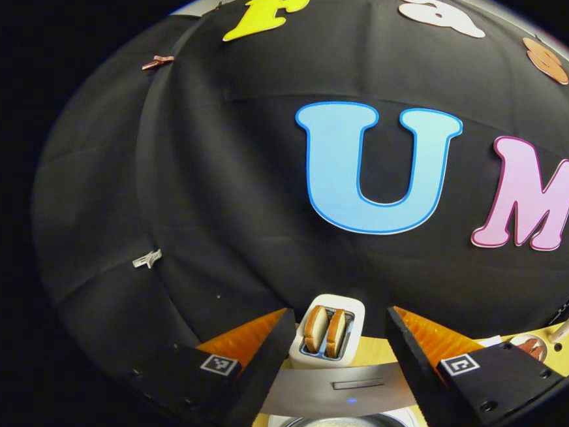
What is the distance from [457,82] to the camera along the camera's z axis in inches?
8.35

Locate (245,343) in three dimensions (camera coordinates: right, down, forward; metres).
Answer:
(-0.029, 0.085, 0.101)

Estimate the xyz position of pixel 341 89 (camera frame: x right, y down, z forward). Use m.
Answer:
(0.091, -0.274, 0.327)

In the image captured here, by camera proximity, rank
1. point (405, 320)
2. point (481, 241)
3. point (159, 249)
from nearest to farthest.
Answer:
point (405, 320) < point (481, 241) < point (159, 249)

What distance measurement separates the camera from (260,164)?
45.5 cm

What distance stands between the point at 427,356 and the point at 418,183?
35.9 cm

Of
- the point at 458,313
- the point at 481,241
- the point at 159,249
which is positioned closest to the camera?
the point at 481,241

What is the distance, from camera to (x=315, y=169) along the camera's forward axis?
0.41 m

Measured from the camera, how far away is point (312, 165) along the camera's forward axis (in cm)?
40.9

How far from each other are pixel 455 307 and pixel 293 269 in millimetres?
464

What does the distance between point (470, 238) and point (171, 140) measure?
0.79 meters

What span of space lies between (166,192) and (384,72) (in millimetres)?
621

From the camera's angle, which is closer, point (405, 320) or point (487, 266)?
point (405, 320)

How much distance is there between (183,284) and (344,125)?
692 mm

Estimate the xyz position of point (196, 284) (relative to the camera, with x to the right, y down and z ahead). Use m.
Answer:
(-0.304, 0.253, 0.613)

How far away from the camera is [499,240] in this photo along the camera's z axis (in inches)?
10.63

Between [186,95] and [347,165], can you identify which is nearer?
[347,165]

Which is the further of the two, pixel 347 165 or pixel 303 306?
pixel 303 306

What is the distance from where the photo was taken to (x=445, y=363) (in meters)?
0.05

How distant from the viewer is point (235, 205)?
499 millimetres

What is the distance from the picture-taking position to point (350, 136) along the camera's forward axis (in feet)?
1.17

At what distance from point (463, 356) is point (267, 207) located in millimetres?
458

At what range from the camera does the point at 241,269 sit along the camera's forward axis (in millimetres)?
572
